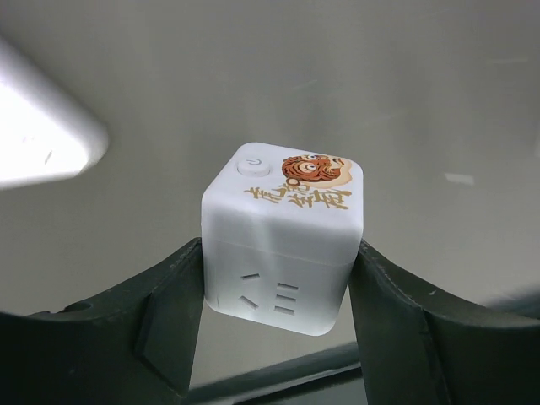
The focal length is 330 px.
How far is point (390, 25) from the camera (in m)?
0.23
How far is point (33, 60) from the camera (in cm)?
23.1
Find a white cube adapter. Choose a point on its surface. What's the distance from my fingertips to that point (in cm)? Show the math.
Where the fingertips would meet: pixel (276, 245), depth ≈ 14.9 cm
White cube adapter: pixel (282, 214), depth ≈ 10.8 cm
Ahead = object depth - fingertip depth = 10.8 - 14.9 = -4.1 cm
Right of the fingertips ≈ 0.2 cm
Down from the fingertips ≈ -1.5 cm
Straight-line distance = sqrt(ahead^2 + right^2 + down^2) = sqrt((-4.1)^2 + 0.2^2 + (-1.5)^2) = 4.4 cm
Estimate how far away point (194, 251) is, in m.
0.12
